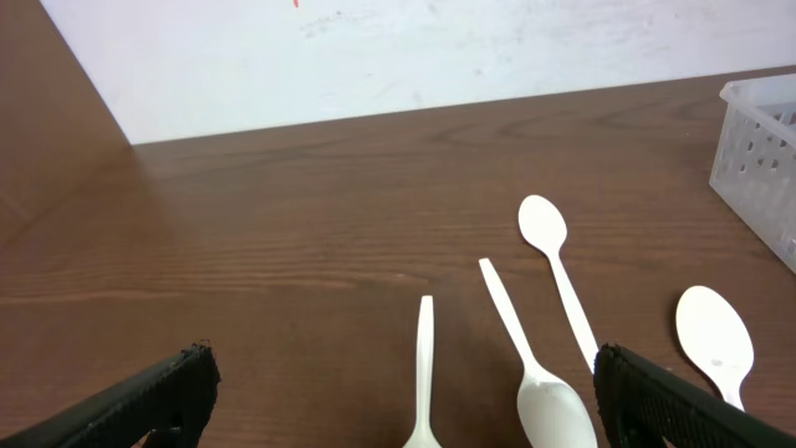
**Question:** Is the white handle seen at (578, 322) located up or down from the container seen at (753, 176), as seen in the picture?
**Answer:** down

**Question:** Toward the white spoon seen at (542, 225), how far does the container seen at (753, 176) need to go in each camera direction: left/right, up/down, forward/back?
**Answer:** 144 millimeters to the left, 38 millimeters down, 47 millimeters forward

**Question:** which direction does the container seen at (753, 176) need to be dragged to reach the white handle seen at (578, 322), right or left?
**Answer:** left

